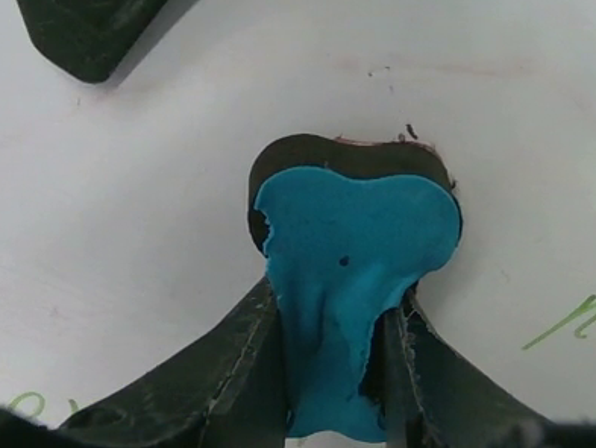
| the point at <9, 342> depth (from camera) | 6 in |
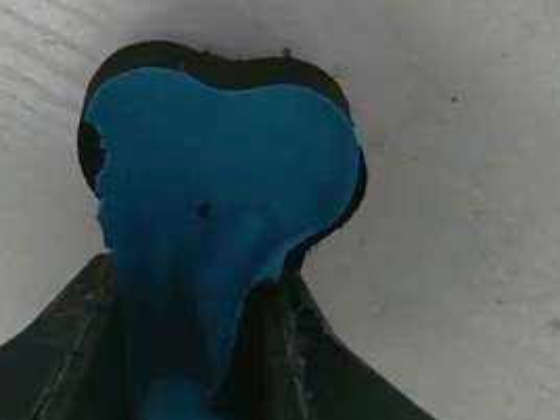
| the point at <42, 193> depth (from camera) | 6 in |
